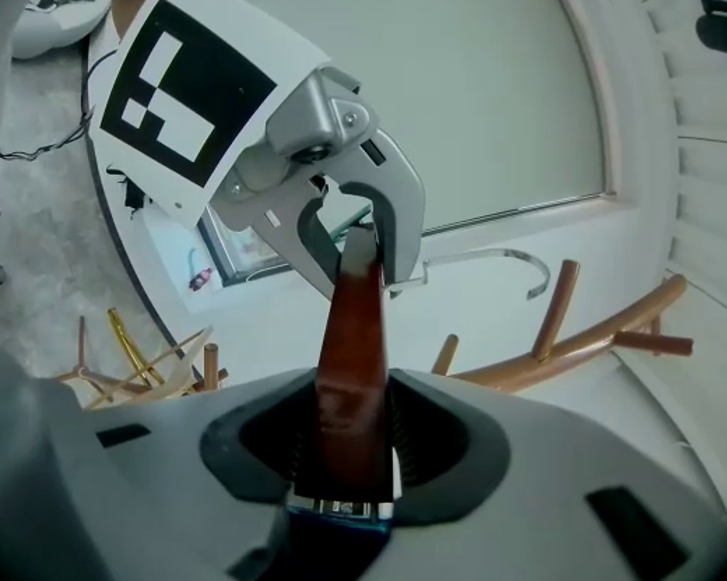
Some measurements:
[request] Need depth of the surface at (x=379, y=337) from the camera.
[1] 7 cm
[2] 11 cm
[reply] 2
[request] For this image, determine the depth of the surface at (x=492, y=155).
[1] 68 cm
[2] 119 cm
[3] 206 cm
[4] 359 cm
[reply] 1
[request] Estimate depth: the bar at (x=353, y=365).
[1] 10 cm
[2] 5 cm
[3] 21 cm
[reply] 1
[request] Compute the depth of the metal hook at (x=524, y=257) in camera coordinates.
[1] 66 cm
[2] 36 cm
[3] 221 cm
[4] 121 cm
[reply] 1
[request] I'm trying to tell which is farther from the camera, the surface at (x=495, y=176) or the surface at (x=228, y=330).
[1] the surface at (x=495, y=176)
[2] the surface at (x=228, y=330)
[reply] 2
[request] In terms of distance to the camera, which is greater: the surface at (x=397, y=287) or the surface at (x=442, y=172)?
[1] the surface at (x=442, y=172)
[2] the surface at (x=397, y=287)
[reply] 1
